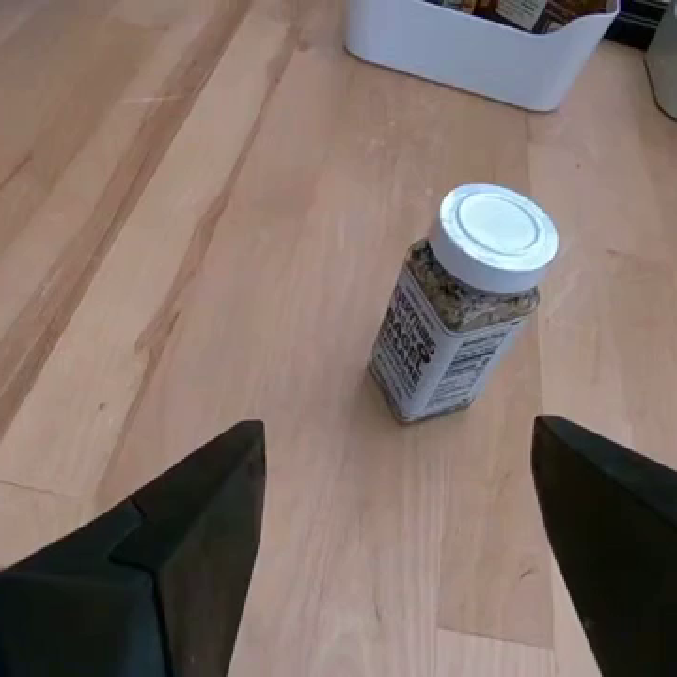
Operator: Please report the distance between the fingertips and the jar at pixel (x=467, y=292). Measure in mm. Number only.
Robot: 122
